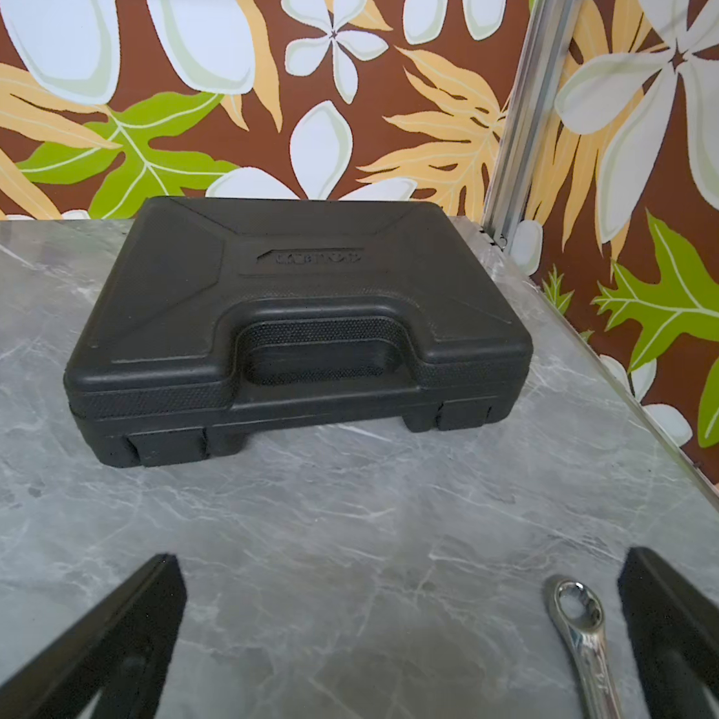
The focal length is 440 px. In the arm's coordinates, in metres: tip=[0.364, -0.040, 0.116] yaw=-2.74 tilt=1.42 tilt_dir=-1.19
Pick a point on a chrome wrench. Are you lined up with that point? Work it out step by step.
Chrome wrench: pixel (583, 628)
Going straight down, the gripper lands: below the picture
Gap right in the picture ≈ 0.093 m
Gap up in the picture ≈ 0.035 m
Picture right, in the arm's axes = (cos(yaw), sin(yaw)) = (cos(-2.74), sin(-2.74)) = (-0.920, -0.391)
Picture up, in the arm's axes = (-sin(yaw), cos(yaw)) = (0.391, -0.920)
Move = gap right × picture right + gap up × picture up = 0.093 × (-0.920, -0.391) + 0.035 × (0.391, -0.920) = (-0.072, -0.069) m
New position = tip + move = (0.364, -0.040) + (-0.072, -0.069) = (0.292, -0.109) m
Distance to move = √((-0.072)² + (-0.069)²) = 0.100 m
Lined up (within 0.02 m)? 0.100 ≥ 0.02, so no
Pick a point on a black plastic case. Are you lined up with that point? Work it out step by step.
Black plastic case: pixel (296, 321)
Going straight down, the gripper lands: below the picture
Gap right in the picture ≈ -0.049 m
Gap up in the picture ≈ 0.147 m
Picture right, in the arm's axes = (cos(yaw), sin(yaw)) = (cos(-2.74), sin(-2.74)) = (-0.920, -0.391)
Picture up, in the arm's axes = (-sin(yaw), cos(yaw)) = (0.391, -0.920)
Move = gap right × picture right + gap up × picture up = -0.049 × (-0.920, -0.391) + 0.147 × (0.391, -0.920) = (0.103, -0.116) m
New position = tip + move = (0.364, -0.040) + (0.103, -0.116) = (0.467, -0.156) m
Distance to move = √(0.103² + (-0.116)²) = 0.155 m
Lined up (within 0.02 m)? 0.155 ≥ 0.02, so no
